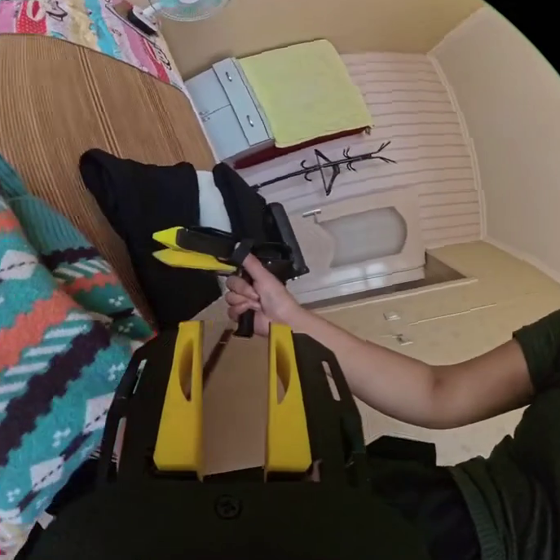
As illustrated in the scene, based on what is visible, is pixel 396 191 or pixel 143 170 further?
pixel 396 191

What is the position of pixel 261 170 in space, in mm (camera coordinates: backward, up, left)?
(-2134, 1064, 148)

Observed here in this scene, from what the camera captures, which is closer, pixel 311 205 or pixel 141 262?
pixel 141 262

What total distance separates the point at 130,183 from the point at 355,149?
219.4 centimetres

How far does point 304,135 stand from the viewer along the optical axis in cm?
174.8

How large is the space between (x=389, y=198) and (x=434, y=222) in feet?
1.77

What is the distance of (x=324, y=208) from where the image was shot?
7.485 ft

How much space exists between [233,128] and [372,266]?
73.26 inches

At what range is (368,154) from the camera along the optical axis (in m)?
1.98

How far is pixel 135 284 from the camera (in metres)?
0.38

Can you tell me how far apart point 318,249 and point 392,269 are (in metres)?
0.84

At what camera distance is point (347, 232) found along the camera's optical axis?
2.34 metres

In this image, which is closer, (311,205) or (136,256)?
(136,256)

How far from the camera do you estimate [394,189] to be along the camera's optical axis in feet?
6.87

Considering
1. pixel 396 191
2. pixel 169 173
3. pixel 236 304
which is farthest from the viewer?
pixel 396 191

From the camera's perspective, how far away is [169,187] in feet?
1.48

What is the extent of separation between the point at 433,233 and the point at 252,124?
1.98 meters

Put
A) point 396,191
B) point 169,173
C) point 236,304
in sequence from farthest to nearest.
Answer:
point 396,191 > point 169,173 > point 236,304

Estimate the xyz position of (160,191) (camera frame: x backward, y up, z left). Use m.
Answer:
(-0.427, 0.195, 0.238)

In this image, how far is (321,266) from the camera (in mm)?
2522

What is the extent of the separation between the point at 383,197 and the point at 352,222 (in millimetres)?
405

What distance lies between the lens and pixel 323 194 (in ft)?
7.31

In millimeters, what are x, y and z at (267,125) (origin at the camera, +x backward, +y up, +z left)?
(-1609, 1213, 46)
